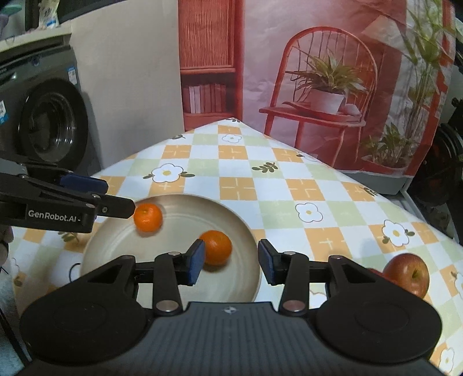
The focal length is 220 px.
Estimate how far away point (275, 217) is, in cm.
28.6
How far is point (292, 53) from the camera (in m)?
0.59
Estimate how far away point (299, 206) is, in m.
0.30
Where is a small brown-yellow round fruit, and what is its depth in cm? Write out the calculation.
Pixel: (219, 247)
Edge pixels: (212, 229), (221, 265)
Span in pixels = sqrt((221 - 212)^2 + (265 - 229)^2) = 37 px
Physical span: about 3.8 cm
Distance from the camera = focal length * physical span / span in pixels = 220 * 3.8 / 37 = 22.6 cm
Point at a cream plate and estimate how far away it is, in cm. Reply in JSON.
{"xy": [188, 214], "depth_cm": 27.0}
